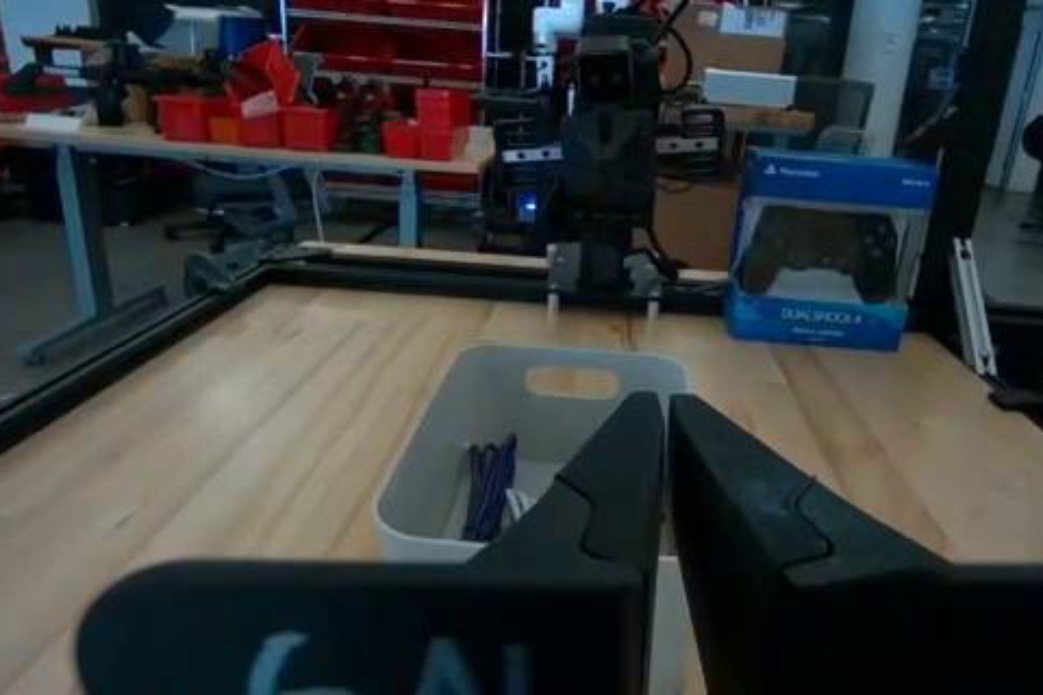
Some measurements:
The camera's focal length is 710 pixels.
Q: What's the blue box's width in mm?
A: 188
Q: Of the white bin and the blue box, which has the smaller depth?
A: white bin
